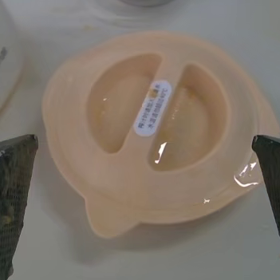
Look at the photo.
Compare the depth of the spot at pixel <185, 91> and the spot at pixel <73, 263>; which is closer to the camera? -> That would be the spot at pixel <73, 263>.
Would you say the flat round cream plastic lid located at <156, 130> or the spot at pixel <98, 27> is farther from the camera? -> The more distant is the spot at pixel <98, 27>.
Depth comparison between the spot at pixel <94, 71> and the spot at pixel <111, 274>: which is farther? -> The spot at pixel <94, 71> is further away.
Could you estimate how far the spot at pixel <84, 258> is from the camera? -> The camera is 16.6 centimetres from the spot at pixel <84, 258>.
how far away is the spot at pixel <73, 132> from the camera in this shot -> Approximately 17.5 centimetres.
